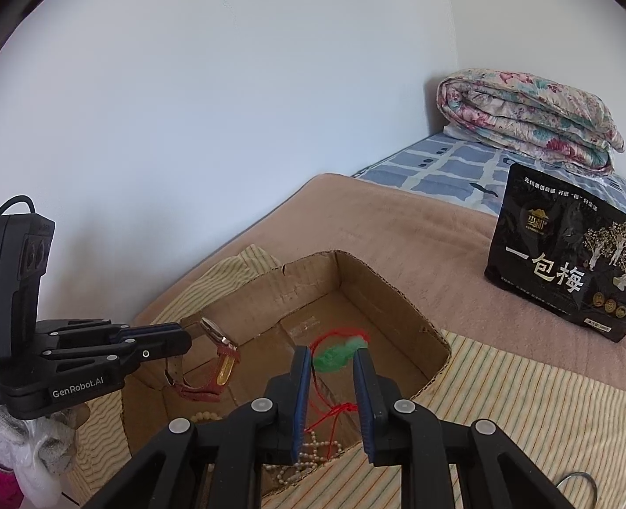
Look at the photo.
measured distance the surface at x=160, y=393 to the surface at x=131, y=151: 0.315 meters
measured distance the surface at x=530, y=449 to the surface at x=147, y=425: 0.341 meters
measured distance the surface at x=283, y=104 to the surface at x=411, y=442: 0.529 meters
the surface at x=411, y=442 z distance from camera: 0.056 meters
